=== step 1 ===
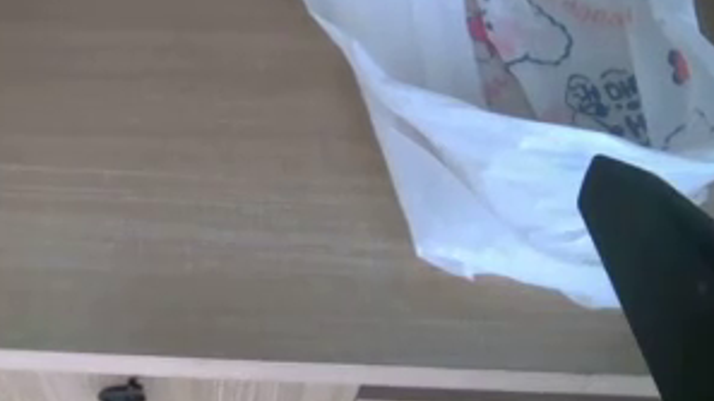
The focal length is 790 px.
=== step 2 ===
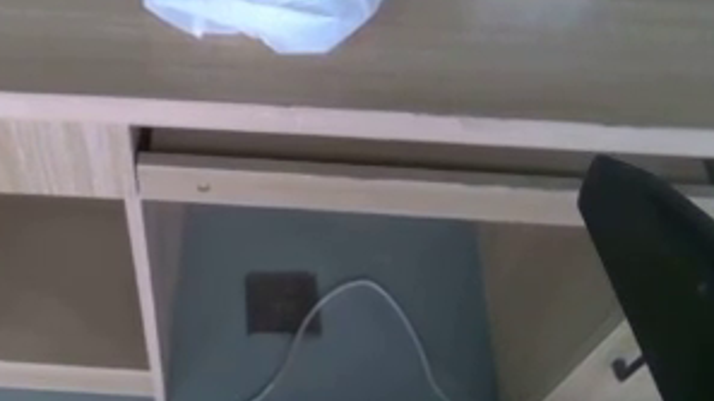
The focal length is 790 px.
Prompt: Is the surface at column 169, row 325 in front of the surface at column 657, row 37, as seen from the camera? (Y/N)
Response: N

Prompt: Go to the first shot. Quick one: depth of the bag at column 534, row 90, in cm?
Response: Close to 58.1 centimetres.

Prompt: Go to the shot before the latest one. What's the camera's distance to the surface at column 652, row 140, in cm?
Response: Roughly 54.7 centimetres from the viewpoint.

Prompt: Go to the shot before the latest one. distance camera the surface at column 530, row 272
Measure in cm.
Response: Roughly 44.9 centimetres.

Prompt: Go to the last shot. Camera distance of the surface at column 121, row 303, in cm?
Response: About 106.3 centimetres.

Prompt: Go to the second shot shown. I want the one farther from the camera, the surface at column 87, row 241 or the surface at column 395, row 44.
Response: The surface at column 87, row 241 is deeper.

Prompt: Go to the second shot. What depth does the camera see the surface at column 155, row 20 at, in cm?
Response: Roughly 57.3 centimetres from the viewpoint.

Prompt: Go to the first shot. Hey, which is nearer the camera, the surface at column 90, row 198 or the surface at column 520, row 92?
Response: The surface at column 90, row 198 is nearer.

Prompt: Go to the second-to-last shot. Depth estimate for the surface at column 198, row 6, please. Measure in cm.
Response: The camera is 59.0 centimetres from the surface at column 198, row 6.

